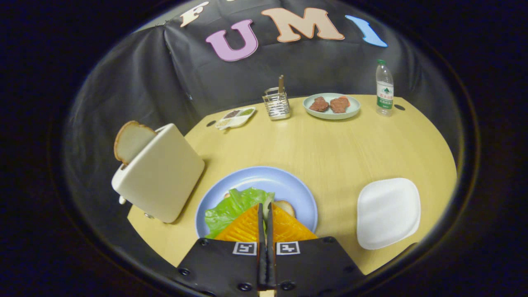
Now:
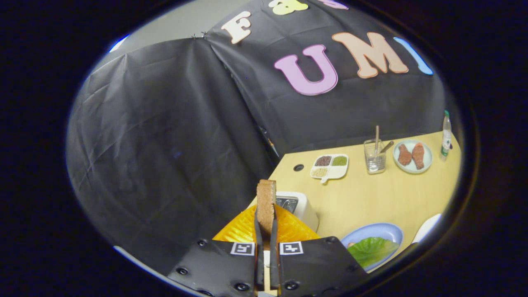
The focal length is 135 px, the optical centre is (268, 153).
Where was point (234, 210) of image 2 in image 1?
hidden
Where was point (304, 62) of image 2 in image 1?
[231, 34]
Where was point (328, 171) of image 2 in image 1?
[231, 121]
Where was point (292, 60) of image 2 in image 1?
[221, 34]
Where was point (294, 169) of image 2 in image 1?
[207, 125]
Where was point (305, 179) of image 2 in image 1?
[211, 131]
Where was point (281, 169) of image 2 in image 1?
[197, 127]
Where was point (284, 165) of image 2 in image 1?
[201, 123]
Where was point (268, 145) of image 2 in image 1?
[192, 108]
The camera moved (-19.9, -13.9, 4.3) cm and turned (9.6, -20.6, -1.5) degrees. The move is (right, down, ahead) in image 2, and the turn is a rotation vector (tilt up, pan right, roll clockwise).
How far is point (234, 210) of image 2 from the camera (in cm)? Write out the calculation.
In image 1: hidden, so can't triangulate
Depth ≈ 65.2 cm
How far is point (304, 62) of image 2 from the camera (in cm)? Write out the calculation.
In image 1: (231, 34)
Lens distortion: too large to triangulate
Depth ≈ 53.5 cm
